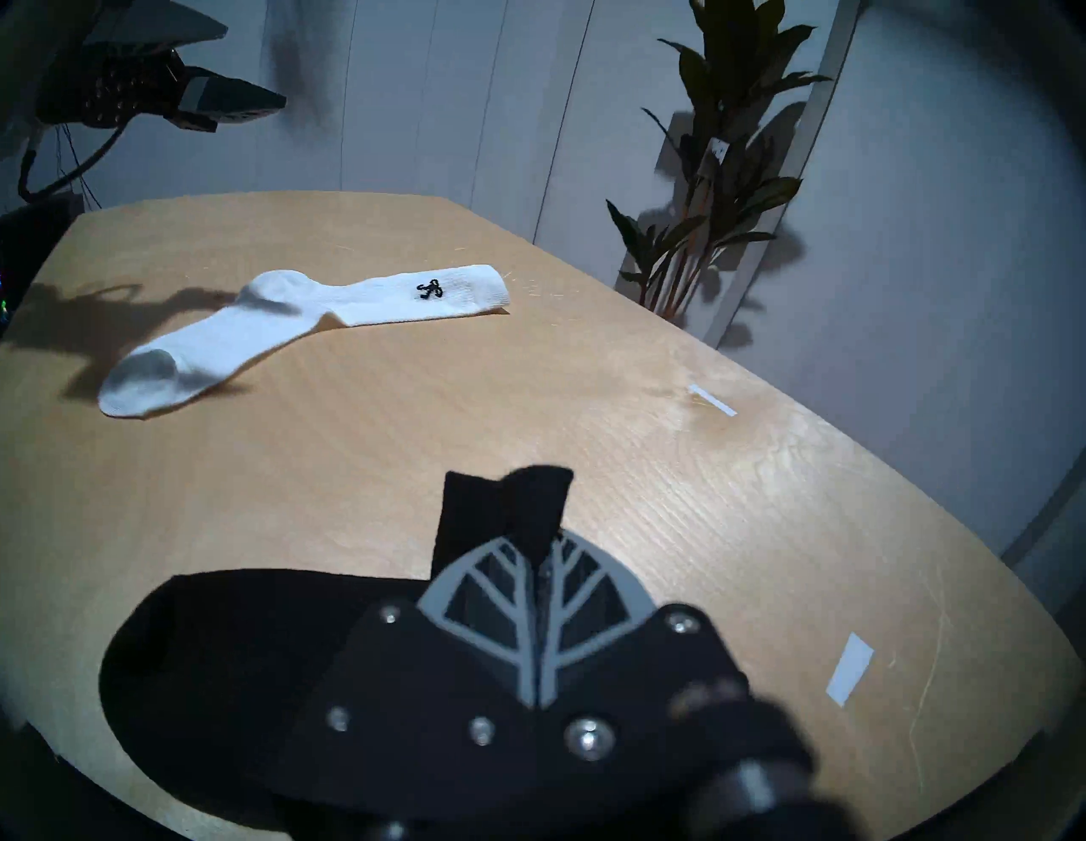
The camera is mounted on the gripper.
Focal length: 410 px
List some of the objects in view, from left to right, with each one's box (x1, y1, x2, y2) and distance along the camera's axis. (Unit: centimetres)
1. white sock: [98, 265, 509, 417]; 28.3 cm
2. green potted plant: [607, 0, 829, 320]; 126.6 cm
3. white tape piece: [826, 633, 874, 707]; 16.5 cm

